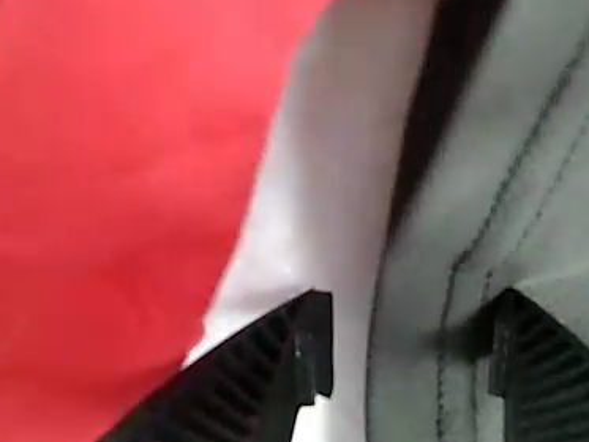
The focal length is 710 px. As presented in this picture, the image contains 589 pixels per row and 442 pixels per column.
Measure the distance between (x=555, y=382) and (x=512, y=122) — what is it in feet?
0.128

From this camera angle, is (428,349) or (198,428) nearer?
(198,428)

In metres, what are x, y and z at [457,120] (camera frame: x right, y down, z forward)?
(0.024, -0.015, 0.105)

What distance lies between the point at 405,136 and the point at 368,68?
1.2 cm

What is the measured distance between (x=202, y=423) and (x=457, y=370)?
0.049 m

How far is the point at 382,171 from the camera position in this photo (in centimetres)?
11.7

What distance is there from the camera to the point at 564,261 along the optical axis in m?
0.117

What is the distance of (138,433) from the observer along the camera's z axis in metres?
0.095

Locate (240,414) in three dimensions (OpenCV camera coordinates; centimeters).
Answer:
(-0.7, 2.6, 9.7)

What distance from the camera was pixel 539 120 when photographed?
106 millimetres

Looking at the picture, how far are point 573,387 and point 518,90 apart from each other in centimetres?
4.4

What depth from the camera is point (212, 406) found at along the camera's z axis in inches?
3.85

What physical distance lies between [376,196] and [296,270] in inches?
0.76

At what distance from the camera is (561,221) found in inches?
4.45

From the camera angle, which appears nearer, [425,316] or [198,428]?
[198,428]

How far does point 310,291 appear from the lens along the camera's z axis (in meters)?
0.122

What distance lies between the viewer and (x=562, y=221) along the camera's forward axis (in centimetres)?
11.3

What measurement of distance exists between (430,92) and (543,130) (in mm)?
18

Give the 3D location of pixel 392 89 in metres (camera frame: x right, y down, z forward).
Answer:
(0.016, -0.021, 0.112)

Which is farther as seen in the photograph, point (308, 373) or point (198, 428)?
point (308, 373)

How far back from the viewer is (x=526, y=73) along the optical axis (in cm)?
10.3
